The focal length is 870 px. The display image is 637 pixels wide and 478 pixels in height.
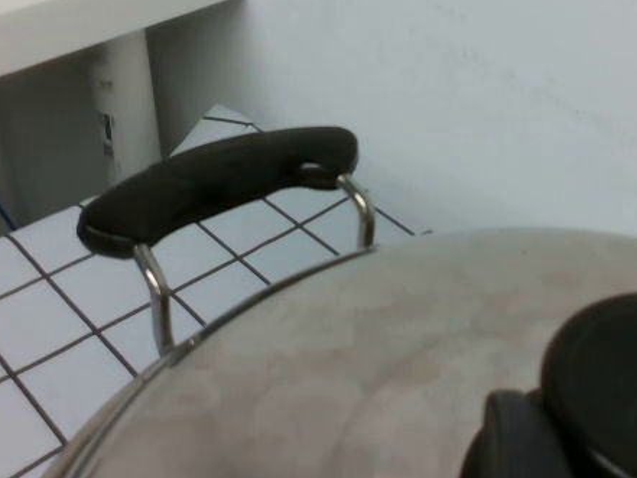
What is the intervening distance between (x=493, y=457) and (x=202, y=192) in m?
0.141

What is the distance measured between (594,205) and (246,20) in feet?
0.858

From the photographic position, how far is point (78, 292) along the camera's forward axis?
42.2 centimetres

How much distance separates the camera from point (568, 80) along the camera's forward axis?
15.33 inches

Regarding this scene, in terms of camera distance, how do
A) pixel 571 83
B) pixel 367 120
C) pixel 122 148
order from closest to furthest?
1. pixel 571 83
2. pixel 367 120
3. pixel 122 148

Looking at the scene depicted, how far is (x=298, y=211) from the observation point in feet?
1.448

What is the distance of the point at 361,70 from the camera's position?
48.7cm

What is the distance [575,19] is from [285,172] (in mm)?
198

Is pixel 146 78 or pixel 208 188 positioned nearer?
pixel 208 188

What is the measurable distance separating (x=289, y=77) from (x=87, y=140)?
20.7cm

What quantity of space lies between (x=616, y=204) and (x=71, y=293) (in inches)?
10.19

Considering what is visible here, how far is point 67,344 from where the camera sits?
1.303 ft

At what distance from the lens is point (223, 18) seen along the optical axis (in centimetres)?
57.5

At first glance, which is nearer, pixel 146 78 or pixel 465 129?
pixel 465 129

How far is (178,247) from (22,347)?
0.086 metres

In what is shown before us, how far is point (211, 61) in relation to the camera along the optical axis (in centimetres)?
61.0

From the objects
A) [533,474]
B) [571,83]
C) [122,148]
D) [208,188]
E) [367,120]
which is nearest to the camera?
[533,474]

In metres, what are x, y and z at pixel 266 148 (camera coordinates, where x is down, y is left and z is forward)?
(-0.025, 0.014, 0.233)

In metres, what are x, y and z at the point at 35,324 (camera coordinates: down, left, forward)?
(0.039, 0.131, 0.406)

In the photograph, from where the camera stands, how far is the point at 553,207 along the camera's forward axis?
424 millimetres

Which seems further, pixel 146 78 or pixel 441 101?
pixel 146 78

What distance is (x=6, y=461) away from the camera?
35.0 centimetres

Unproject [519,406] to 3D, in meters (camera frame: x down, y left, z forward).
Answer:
(0.021, -0.025, 0.109)
